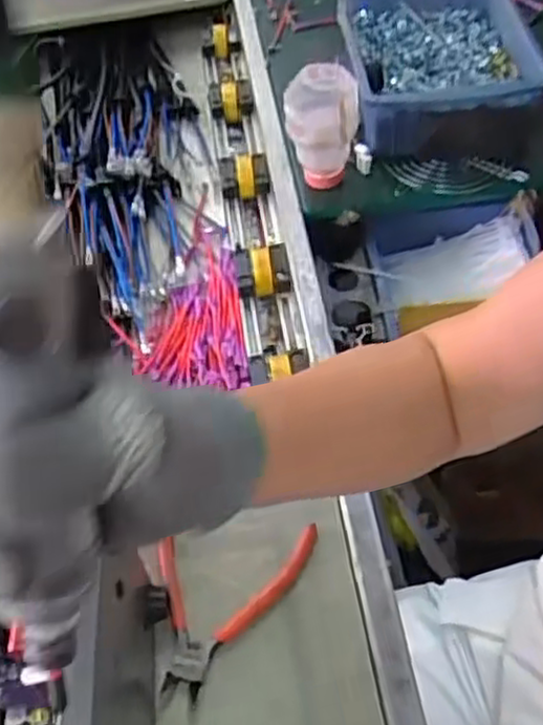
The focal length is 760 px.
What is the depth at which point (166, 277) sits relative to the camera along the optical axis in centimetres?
80.3

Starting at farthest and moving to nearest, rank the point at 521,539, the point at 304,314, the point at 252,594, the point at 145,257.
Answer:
the point at 521,539 > the point at 145,257 > the point at 304,314 > the point at 252,594

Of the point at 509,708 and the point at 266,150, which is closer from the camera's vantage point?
the point at 509,708

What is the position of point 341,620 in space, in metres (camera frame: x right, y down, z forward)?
(0.046, 0.170, 0.508)

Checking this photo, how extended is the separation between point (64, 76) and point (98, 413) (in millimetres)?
931

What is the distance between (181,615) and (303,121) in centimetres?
42.5

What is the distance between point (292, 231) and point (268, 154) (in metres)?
0.16

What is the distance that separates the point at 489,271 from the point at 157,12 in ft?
2.04

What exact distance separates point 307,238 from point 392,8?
0.34m

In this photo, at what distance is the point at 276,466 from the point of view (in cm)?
33.6

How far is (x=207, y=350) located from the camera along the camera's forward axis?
2.390 ft

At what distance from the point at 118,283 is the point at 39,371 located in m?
0.60

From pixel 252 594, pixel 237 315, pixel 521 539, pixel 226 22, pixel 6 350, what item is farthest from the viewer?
pixel 521 539

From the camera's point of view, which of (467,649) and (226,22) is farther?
(226,22)

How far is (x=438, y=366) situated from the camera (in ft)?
1.33

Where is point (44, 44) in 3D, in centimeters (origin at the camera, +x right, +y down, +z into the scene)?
(-31.6, -44.3, 104.5)

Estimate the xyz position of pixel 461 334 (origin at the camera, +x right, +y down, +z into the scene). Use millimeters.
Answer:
(101, -15, 405)

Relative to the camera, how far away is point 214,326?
2.439 feet

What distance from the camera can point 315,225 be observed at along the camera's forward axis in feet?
2.45

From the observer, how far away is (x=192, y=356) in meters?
0.73

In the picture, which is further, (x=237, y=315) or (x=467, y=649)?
(x=237, y=315)

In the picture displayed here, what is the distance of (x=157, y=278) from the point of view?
31.65 inches

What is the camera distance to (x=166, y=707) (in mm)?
479
